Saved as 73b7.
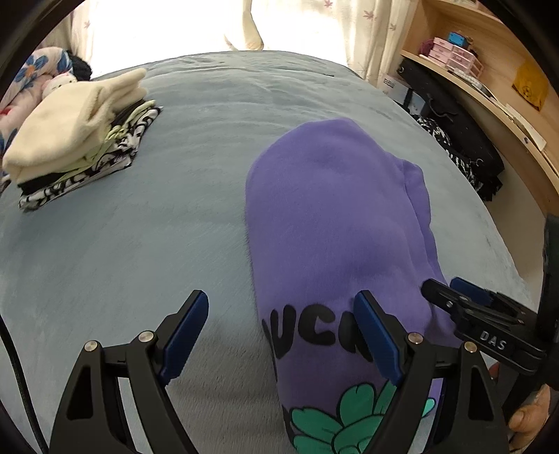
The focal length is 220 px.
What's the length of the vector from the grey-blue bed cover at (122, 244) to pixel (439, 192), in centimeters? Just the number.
62.7
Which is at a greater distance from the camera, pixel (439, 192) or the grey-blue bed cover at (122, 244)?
pixel (439, 192)
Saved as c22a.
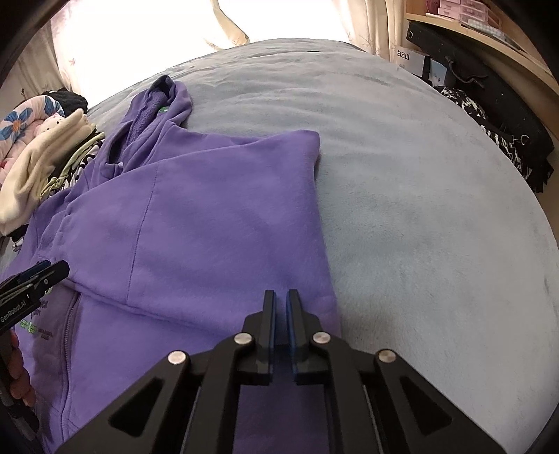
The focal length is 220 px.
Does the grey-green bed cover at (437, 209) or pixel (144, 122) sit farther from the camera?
pixel (144, 122)
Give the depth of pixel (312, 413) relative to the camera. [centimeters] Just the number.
8.9
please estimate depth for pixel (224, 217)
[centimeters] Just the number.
16.3
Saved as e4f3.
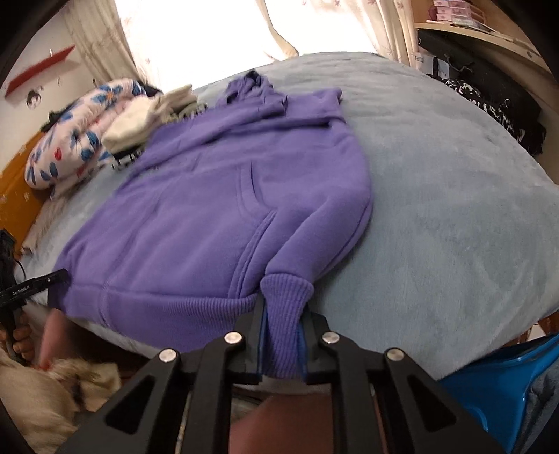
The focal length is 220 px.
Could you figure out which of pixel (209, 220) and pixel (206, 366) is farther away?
pixel (209, 220)
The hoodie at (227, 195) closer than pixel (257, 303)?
no
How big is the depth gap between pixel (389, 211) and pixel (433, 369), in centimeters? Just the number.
7.9
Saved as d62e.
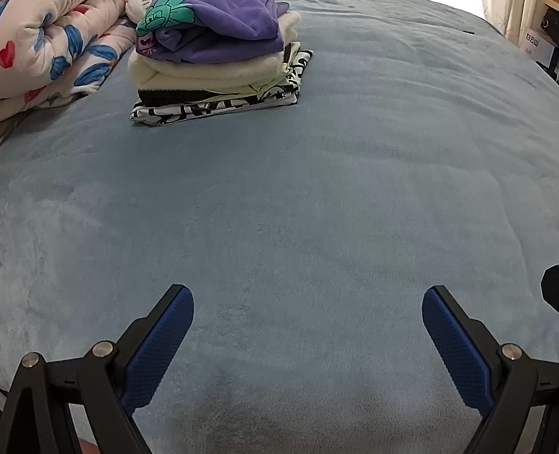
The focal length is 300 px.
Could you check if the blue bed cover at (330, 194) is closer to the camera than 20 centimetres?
no
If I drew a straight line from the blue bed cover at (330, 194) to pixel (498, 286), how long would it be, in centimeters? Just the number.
24.8
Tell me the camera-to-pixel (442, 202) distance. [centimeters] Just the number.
36.2
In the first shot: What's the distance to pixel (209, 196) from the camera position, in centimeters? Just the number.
28.2
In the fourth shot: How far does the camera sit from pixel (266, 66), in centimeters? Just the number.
41.2
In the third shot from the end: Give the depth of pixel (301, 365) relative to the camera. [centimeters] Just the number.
6.7
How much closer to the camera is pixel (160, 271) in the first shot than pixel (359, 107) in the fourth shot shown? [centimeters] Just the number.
25.4
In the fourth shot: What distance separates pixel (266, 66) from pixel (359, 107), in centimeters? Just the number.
17.9
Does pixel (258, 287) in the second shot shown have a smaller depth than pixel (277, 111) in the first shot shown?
yes
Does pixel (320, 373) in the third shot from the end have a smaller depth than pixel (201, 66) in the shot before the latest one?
yes
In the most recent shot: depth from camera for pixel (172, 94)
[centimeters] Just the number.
45.5
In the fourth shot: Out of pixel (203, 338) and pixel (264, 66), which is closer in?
pixel (203, 338)
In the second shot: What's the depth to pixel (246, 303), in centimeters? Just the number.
12.5
